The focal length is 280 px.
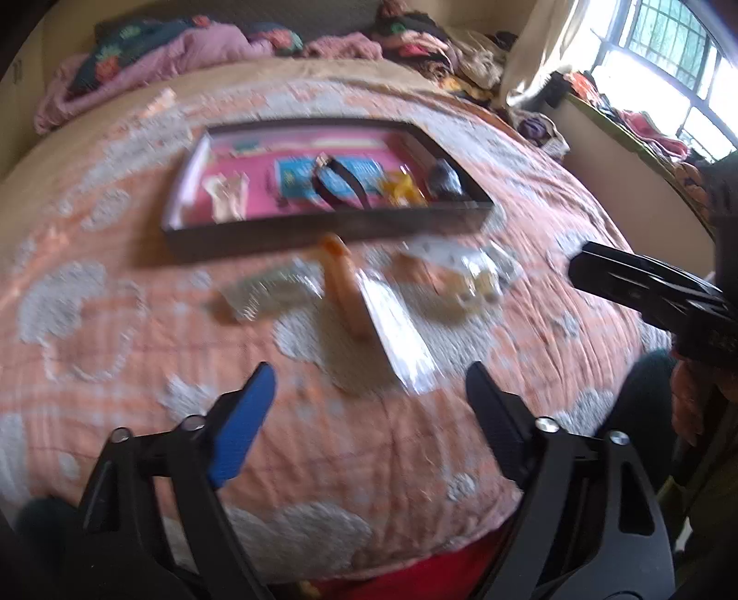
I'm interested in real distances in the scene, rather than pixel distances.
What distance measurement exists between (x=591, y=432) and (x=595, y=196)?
5.499ft

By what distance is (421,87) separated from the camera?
0.776 m

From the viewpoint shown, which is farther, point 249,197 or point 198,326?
point 249,197

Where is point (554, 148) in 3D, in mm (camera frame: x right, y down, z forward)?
(1014, -795, 1157)

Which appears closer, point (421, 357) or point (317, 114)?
point (421, 357)

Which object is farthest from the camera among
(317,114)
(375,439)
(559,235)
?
(317,114)

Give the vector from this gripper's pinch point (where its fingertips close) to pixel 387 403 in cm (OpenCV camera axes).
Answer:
(1.2, 3.3, 3.8)

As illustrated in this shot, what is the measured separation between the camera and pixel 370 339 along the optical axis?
0.192 meters

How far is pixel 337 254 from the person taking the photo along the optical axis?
0.677 feet

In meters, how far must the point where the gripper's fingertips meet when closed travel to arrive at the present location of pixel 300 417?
0.060

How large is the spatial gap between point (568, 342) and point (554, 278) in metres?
0.079

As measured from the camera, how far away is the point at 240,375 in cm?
16.0

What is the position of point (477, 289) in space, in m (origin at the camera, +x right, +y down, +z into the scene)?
(0.084, -0.004, 0.209)

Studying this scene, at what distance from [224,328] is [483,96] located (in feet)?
6.242

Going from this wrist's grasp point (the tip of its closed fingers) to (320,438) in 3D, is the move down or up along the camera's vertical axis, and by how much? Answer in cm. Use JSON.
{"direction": "down", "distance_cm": 4.9}

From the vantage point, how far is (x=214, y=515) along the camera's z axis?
0.127 ft

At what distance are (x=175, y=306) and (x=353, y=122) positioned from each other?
0.336m

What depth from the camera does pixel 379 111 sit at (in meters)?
0.503

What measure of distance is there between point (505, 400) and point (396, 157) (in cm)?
35.3

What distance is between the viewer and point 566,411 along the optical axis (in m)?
0.186

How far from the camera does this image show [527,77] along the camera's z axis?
1.131m

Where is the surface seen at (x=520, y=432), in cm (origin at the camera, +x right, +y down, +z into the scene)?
(4.5, 4.1, 6.8)

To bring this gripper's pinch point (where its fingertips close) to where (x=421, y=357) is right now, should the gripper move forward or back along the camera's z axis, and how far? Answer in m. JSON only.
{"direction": "forward", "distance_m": 0.045}

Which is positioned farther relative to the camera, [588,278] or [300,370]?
[300,370]

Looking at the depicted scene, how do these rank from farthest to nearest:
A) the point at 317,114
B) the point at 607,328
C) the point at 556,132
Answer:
the point at 556,132
the point at 317,114
the point at 607,328

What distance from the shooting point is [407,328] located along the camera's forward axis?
18.1 cm

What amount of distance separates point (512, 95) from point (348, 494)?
192.9 centimetres
